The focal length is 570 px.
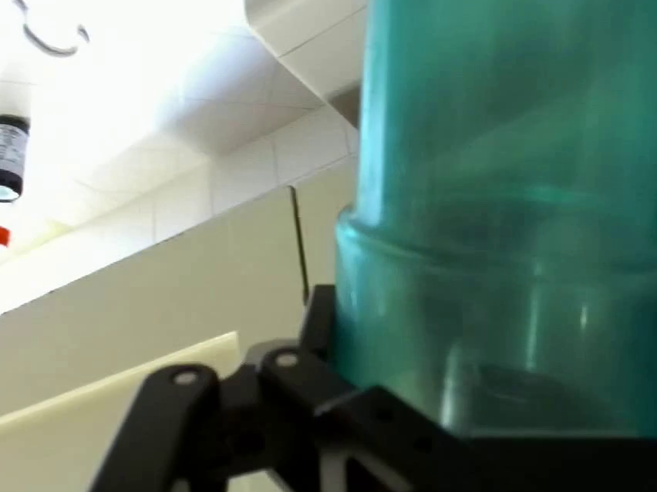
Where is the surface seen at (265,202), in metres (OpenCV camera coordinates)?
(-0.033, -0.024, 0.308)

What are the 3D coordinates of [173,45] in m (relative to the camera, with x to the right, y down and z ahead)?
(-0.168, -0.221, 0.640)

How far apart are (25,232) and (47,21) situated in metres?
0.44

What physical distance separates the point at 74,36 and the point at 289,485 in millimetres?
624

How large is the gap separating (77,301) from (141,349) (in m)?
0.06

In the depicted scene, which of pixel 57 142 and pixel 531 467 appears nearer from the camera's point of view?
pixel 531 467

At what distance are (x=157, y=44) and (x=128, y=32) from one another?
3.1 centimetres

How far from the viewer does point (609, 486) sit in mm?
81

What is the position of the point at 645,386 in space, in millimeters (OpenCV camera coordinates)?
(75, 34, 128)

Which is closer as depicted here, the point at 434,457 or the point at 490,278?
the point at 434,457

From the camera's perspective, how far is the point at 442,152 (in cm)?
13.8

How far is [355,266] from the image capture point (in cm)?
14.2

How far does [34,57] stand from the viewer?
63.6 cm

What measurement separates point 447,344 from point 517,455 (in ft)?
0.15

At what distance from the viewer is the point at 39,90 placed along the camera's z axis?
0.68m

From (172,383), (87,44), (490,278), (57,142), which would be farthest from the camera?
(57,142)

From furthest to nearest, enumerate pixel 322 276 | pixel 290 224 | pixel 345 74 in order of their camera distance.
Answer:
pixel 345 74, pixel 290 224, pixel 322 276

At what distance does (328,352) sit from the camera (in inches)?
5.15

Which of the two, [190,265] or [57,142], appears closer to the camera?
[190,265]

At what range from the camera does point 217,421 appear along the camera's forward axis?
0.11 m

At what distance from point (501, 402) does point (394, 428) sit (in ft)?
0.18

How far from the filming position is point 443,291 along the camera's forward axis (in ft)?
0.44

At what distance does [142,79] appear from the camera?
2.227 ft
